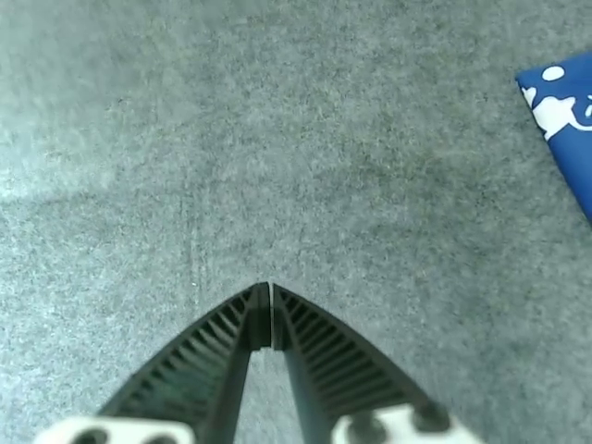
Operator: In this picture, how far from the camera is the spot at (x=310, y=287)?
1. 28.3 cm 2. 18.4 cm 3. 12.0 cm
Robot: 1
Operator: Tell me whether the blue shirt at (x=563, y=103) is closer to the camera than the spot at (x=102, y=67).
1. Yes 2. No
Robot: 1
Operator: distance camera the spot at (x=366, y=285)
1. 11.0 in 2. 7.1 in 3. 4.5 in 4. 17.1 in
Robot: 1
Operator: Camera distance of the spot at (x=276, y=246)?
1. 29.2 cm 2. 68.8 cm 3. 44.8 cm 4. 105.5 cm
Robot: 1
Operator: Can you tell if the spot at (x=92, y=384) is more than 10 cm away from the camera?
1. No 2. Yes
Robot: 2
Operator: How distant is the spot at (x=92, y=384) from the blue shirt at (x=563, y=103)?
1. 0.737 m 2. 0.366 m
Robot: 2
